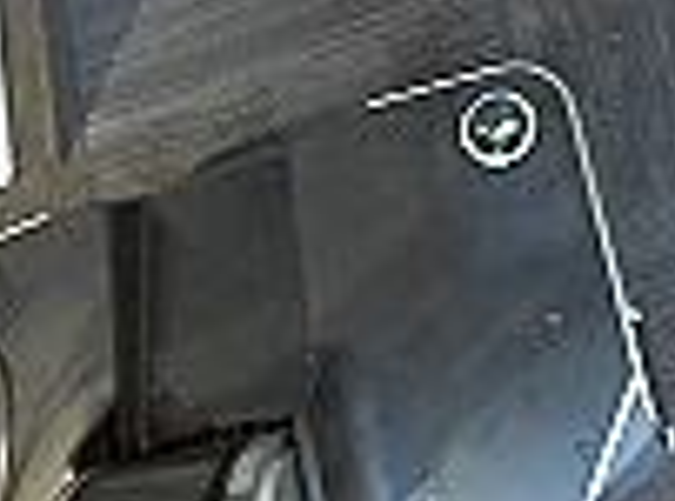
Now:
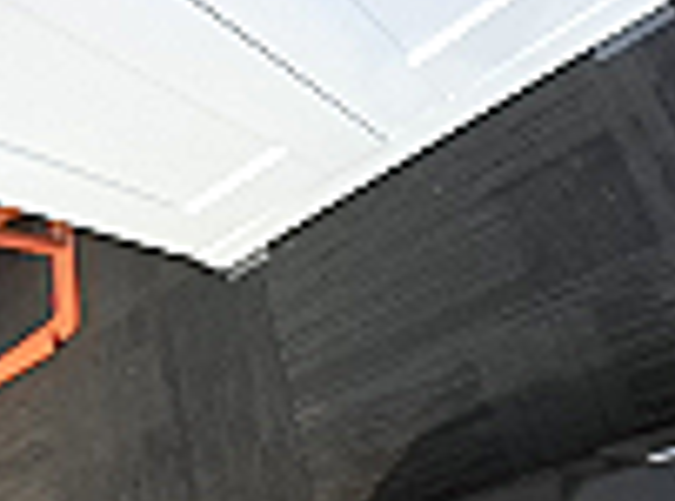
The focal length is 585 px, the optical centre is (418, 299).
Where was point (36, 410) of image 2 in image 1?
out of view
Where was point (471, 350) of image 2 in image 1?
[270, 76]
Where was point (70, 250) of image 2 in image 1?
out of view
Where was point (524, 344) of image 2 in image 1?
[321, 74]
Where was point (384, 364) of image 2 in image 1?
[182, 83]
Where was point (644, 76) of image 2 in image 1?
out of view
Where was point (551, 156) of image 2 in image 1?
out of view
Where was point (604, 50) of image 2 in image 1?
out of view
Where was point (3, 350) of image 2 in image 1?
out of view
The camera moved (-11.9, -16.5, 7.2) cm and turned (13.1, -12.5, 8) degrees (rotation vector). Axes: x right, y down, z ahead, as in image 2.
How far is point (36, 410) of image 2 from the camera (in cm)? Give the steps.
In image 1: out of view, so can't triangulate
Estimated depth ≈ 127.0 cm
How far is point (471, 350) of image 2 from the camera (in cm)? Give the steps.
In image 1: (270, 76)
Lens distortion: small
With the camera's turn undone = (270, 76) rotated by (-13.1, 12.5, -8) degrees = (387, 236)
Shift in y = 236 - 350 = -114 px
Pixels from centre = 236 - 299 = -63 px
Depth = (focal length × move down - pixels from centre × move ahead) / shift = (585 × (-16.5) - (-63) × 7.2) / (-114) = (-9652.5 - (-453.6)) / (-114) = -9198.9 / (-114) = 80.7 cm
